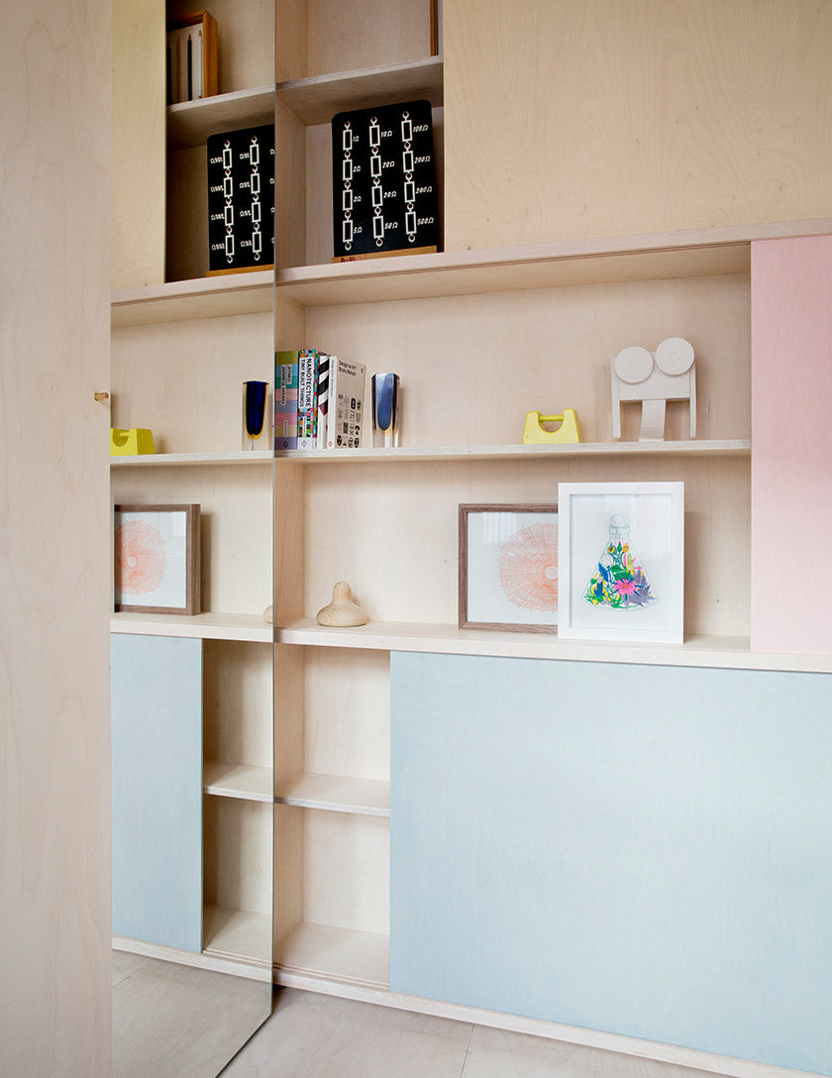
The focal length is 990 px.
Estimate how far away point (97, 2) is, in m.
1.617
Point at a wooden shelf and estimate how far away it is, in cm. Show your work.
Location: (530, 452)
Opposite edges: (275, 455), (750, 445)
Span in the image = √((750 − 275)² + (455 − 445)²) = 475 px
Physical span ≈ 106.2 cm
Depth = focal length × physical span / span in the image = 990 × 106.2 / 475 = 221.3 cm
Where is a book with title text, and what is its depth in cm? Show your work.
Location: (285, 400)
Opposite edges: (285, 449), (286, 352)
Span in the image = √((286 − 285)² + (449 − 352)²) = 97 px
Physical span ≈ 23.4 cm
Depth = focal length × physical span / span in the image = 990 × 23.4 / 97 = 238.8 cm
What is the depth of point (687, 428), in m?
2.289
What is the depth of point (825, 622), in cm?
200.6
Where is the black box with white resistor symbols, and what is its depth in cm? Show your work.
Location: (383, 182)
Opposite edges: (377, 256), (388, 105)
Span in the image = √((388 − 377)² + (256 − 105)²) = 151 px
Physical span ≈ 36.0 cm
Depth = focal length × physical span / span in the image = 990 × 36.0 / 151 = 236.0 cm
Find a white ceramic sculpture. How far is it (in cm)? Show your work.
Location: (655, 383)
Opposite edges: (620, 437), (680, 338)
Span in the image = √((680 − 620)² + (437 − 338)²) = 116 px
Physical span ≈ 26.0 cm
Depth = focal length × physical span / span in the image = 990 × 26.0 / 116 = 221.9 cm
